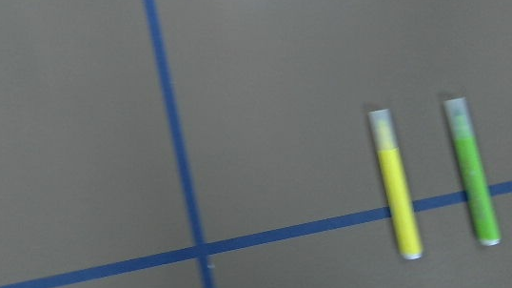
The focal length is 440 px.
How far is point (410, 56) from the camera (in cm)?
39.8
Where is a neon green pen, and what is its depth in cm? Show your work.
Pixel: (460, 122)
Endpoints: (455, 99), (491, 245)
Size in pixels = sqrt((491 - 455)^2 + (245 - 99)^2) = 150 px
True size ≈ 13.5 cm
Distance = focal length * true size / size in pixels = 440 * 13.5 / 150 = 39.6 cm
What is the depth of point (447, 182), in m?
0.396
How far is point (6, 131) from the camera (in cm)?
37.5
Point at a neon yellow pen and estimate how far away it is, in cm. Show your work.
Pixel: (385, 143)
Endpoints: (378, 110), (413, 258)
Size in pixels = sqrt((413 - 378)^2 + (258 - 110)^2) = 152 px
True size ≈ 13.3 cm
Distance = focal length * true size / size in pixels = 440 * 13.3 / 152 = 38.5 cm
